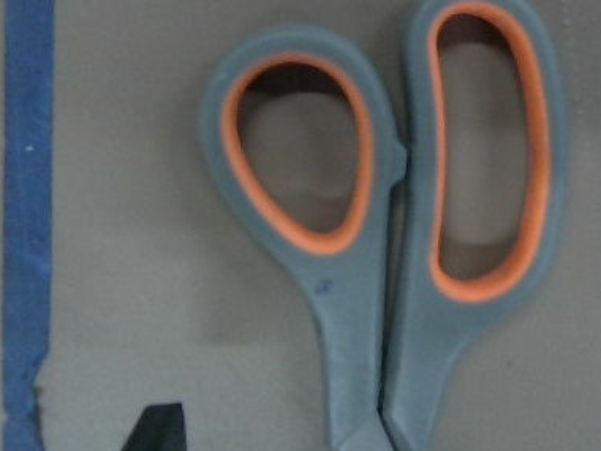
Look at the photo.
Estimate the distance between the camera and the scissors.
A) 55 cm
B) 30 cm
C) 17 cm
C)
